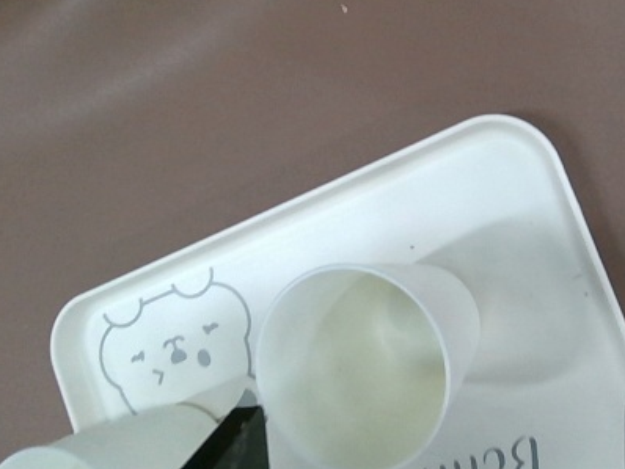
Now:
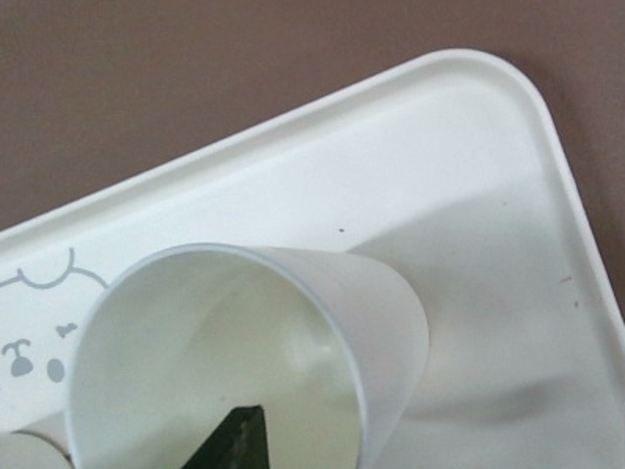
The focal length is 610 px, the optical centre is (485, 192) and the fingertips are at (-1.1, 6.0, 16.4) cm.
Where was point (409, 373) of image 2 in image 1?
[468, 350]
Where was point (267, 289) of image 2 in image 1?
[367, 293]
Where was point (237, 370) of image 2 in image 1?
[347, 351]
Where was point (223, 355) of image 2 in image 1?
[337, 340]
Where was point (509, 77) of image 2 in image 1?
[530, 134]
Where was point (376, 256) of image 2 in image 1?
[438, 264]
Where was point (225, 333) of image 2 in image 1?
[338, 325]
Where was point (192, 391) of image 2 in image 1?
[320, 367]
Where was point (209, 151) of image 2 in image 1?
[312, 194]
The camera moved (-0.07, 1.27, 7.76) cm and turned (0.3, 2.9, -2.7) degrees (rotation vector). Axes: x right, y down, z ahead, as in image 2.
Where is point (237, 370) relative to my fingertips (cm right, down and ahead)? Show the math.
In image 1: (347, 351)
Lens distortion: small
Corrected for the turn = (347, 351) rotated by (-0.3, -2.9, 2.7) degrees = (306, 349)
Disparity in x = 306 - 237 = 69 px
Pixels from centre = 306 - 485 = -179 px
Depth = (focal length · move right - pixels from centre · move ahead) / disparity = (610 · (-0.07) - (-179) · 7.76) / 69 = (-42.7 - (-1389.04)) / 69 = 1346.34 / 69 = 19.5 cm
Right of the camera = (x - centre x) · depth / focal length = (237 - 485) · 19.5 / 610 = -7.9 cm
Down from the camera = (y - centre y) · depth / focal length = (370 - 192) · 19.5 / 610 = 5.7 cm
Offset = (right, down, depth) - fingertips = (-7.9, 5.7, 19.5) - (-1.1, 6.0, 16.4) = (-6.8, -0.3, 3.1) cm
Is that point where the fingertips would close? no
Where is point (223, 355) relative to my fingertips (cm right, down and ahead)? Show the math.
In image 1: (337, 340)
Lens distortion: small
Corrected for the turn = (337, 340) rotated by (-0.3, -2.9, 2.7) degrees = (297, 338)
Disparity in x = 297 - 223 = 74 px
Pixels from centre = 297 - 485 = -188 px
Depth = (focal length · move right - pixels from centre · move ahead) / disparity = (610 · (-0.07) - (-188) · 7.76) / 74 = (-42.7 - (-1458.88)) / 74 = 1416.18 / 74 = 19.1 cm
Right of the camera = (x - centre x) · depth / focal length = (223 - 485) · 19.1 / 610 = -8.2 cm
Down from the camera = (y - centre y) · depth / focal length = (355 - 192) · 19.1 / 610 = 5.1 cm
Offset = (right, down, depth) - fingertips = (-8.2, 5.1, 19.1) - (-1.1, 6.0, 16.4) = (-7.1, -0.9, 2.7) cm
Is that point where the fingertips would close? no
